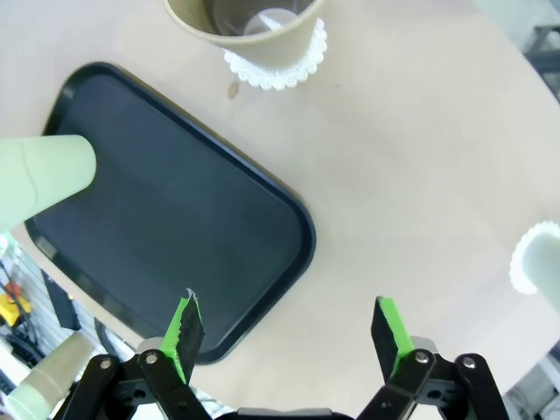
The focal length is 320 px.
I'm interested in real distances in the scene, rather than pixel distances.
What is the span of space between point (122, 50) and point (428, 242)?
1.255 ft

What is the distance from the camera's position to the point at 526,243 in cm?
29.8

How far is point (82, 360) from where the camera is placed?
0.54 meters

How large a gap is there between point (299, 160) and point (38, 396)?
60.4cm

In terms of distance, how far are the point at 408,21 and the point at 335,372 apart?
406 millimetres

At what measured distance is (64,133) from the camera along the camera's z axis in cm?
30.1

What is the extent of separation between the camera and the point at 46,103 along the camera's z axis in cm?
29.5

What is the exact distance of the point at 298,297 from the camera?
13.36 inches

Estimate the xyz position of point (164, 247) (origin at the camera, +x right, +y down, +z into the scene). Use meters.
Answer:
(-0.132, 0.032, 0.330)

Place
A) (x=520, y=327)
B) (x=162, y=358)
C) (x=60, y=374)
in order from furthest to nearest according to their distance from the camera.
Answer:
(x=60, y=374), (x=520, y=327), (x=162, y=358)

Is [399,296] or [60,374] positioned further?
[60,374]

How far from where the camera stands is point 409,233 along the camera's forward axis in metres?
0.31

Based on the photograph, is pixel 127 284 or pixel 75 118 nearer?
pixel 75 118

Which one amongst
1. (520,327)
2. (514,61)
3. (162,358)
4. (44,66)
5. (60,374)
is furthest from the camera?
(60,374)

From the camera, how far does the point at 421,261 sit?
0.32 m

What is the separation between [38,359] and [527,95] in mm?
1088

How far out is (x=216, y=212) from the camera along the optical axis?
0.31 metres

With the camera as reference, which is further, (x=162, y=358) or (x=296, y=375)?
(x=296, y=375)

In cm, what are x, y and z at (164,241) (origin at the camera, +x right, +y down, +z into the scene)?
(-13.1, 2.6, 32.9)

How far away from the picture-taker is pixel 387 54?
10.18 inches

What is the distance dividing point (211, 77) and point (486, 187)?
299 millimetres

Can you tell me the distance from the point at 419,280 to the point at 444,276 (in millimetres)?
30

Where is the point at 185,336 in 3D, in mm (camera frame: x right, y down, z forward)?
(-39, 47, 116)
